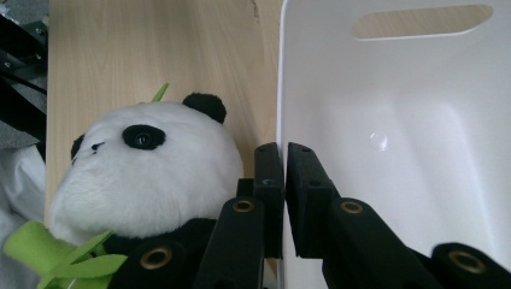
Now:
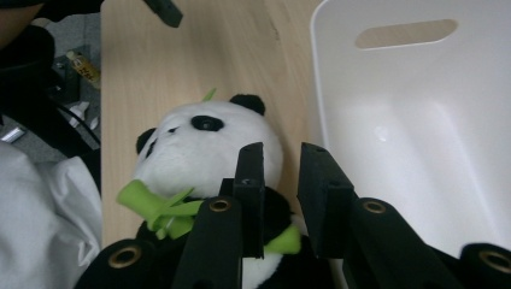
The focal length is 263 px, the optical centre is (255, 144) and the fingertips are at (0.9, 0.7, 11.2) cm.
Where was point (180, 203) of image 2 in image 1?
[87, 257]
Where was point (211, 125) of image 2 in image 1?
[147, 141]
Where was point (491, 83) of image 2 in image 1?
out of view
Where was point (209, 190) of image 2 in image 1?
[137, 229]
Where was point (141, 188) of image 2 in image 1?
[38, 233]
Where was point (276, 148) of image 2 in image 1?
[233, 167]
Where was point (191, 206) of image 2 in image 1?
[100, 263]
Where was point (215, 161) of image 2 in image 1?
[144, 193]
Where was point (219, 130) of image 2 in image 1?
[157, 148]
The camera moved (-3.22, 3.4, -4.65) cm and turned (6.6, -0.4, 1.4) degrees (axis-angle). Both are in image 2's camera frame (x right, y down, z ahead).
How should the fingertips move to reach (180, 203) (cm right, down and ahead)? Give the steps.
Same point in image 1: (87, 257)
Lens distortion: small
Corrected for the turn = (87, 257) rotated by (-6.6, 0.4, -1.4) degrees = (83, 299)
Shift in x = 83 - 180 = -97 px
Pixels from centre = 83 - 255 = -172 px
Depth = (focal length * move right - pixels from centre * move ahead) / shift = (263 * (-3.22) - (-172) * (-4.65)) / (-97) = (-846.86 - 799.8) / (-97) = -1646.66 / (-97) = 17.0 cm
Right of the camera = (x - centre x) * depth / focal length = (180 - 255) * 17.0 / 263 = -4.8 cm
Down from the camera = (y - centre y) * depth / focal length = (203 - 144) * 17.0 / 263 = 3.8 cm
From the fingertips = (right, down, depth) - fingertips = (-4.8, 3.8, 17.0) - (0.9, 0.7, 11.2) = (-5.7, 3.1, 5.8) cm
Between the fingers? no
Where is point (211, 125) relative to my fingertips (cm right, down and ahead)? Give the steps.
Same point in image 1: (147, 141)
Lens distortion: small
Corrected for the turn = (147, 141) rotated by (-6.6, 0.4, -1.4) degrees = (149, 174)
Shift in x = 149 - 211 = -62 px
Pixels from centre = 149 - 255 = -106 px
Depth = (focal length * move right - pixels from centre * move ahead) / shift = (263 * (-3.22) - (-106) * (-4.65)) / (-62) = (-846.86 - 492.9) / (-62) = -1339.76 / (-62) = 21.6 cm
Right of the camera = (x - centre x) * depth / focal length = (211 - 255) * 21.6 / 263 = -3.6 cm
Down from the camera = (y - centre y) * depth / focal length = (125 - 144) * 21.6 / 263 = -1.6 cm
From the fingertips = (right, down, depth) - fingertips = (-3.6, -1.6, 21.6) - (0.9, 0.7, 11.2) = (-4.5, -2.3, 10.4) cm
Between the fingers? no
